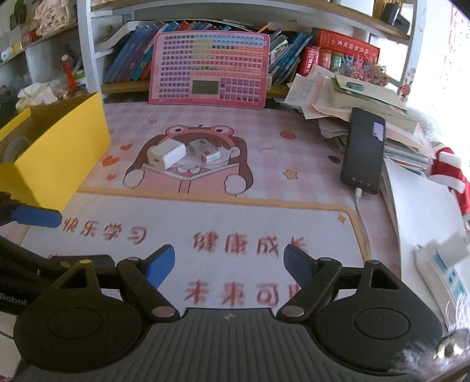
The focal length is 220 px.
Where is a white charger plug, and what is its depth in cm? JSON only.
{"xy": [166, 154], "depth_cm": 33.3}
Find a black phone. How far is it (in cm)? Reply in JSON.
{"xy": [364, 150], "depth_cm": 32.5}
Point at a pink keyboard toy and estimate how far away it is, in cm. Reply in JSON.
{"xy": [210, 69], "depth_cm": 50.7}
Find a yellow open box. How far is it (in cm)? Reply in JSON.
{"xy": [63, 150], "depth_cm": 25.8}
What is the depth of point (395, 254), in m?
0.241
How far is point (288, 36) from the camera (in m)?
0.501
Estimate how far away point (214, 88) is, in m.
0.525
